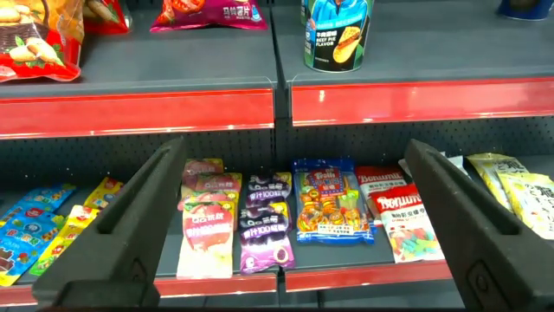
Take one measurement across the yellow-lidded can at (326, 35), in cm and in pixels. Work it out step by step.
Physical size ≈ 6.2 cm
Opposite edges: (305, 35), (366, 35)
Size in the image = 366 − 305 = 61 px
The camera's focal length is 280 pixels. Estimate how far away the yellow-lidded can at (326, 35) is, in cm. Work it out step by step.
Depth = focal length × physical size / size in the image = 280 × 6.2 / 61 = 28.5 cm
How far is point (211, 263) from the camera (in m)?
0.559
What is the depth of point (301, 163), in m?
0.717
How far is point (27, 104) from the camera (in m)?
0.281
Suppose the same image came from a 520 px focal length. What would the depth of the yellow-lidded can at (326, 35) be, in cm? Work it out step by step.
Depth = focal length × physical size / size in the image = 520 × 6.2 / 61 = 52.9 cm
